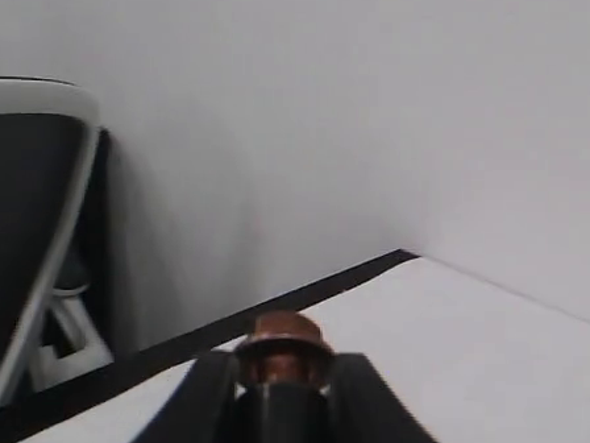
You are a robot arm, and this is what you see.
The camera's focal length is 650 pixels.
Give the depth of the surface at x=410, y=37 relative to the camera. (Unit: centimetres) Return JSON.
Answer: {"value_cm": 73.0}
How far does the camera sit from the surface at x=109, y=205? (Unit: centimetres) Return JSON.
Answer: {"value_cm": 128.7}
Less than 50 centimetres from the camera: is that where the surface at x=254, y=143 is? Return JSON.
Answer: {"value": false}
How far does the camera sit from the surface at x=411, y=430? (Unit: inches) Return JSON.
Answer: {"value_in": 3.5}
